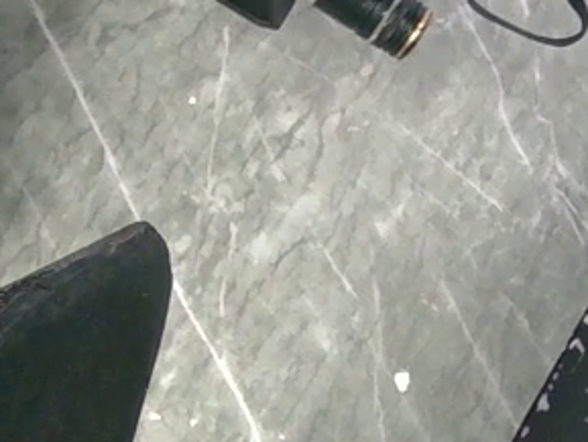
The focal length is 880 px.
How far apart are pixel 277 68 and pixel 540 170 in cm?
17.2

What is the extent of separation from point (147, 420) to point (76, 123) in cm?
14.3

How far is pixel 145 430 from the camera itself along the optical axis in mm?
429

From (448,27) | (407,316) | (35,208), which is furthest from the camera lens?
(448,27)

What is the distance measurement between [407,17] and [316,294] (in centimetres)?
15.5

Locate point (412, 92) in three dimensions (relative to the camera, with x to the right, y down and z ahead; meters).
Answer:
(0.069, -0.074, 0.503)

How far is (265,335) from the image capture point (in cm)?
45.3

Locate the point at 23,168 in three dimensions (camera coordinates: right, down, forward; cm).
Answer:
(-12.1, -2.6, 43.2)

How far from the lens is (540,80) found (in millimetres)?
534

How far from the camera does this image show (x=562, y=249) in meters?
0.516

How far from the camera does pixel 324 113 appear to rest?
484mm

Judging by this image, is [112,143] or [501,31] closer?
[112,143]

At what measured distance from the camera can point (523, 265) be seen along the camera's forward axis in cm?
50.6

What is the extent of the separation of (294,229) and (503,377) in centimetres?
14.5

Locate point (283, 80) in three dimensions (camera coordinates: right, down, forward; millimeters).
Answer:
(-4, -76, 480)

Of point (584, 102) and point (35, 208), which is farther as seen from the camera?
point (584, 102)

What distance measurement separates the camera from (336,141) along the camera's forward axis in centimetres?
48.3

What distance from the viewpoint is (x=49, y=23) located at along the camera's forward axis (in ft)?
1.467

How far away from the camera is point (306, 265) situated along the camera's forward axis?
0.465 meters

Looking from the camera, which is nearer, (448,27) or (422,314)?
(422,314)

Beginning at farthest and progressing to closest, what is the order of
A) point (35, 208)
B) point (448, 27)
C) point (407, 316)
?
point (448, 27)
point (407, 316)
point (35, 208)

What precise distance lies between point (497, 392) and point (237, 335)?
0.149 metres

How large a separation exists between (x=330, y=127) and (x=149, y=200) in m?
0.104
